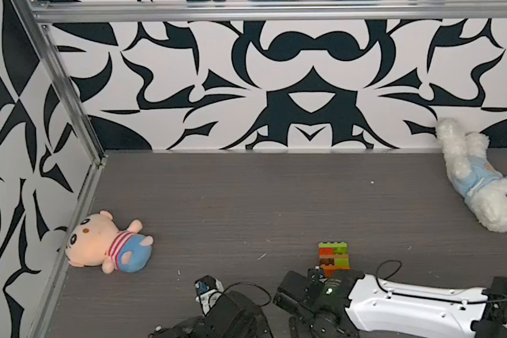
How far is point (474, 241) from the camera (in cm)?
106.5
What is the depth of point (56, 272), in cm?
105.1
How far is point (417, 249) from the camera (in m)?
1.037
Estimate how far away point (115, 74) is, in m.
1.077
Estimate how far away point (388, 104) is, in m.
1.165
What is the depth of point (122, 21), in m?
0.980
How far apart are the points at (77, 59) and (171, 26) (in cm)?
24.3
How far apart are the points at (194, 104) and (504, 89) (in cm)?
78.7
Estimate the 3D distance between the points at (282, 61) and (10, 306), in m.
0.784
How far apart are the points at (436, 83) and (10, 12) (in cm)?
96.4
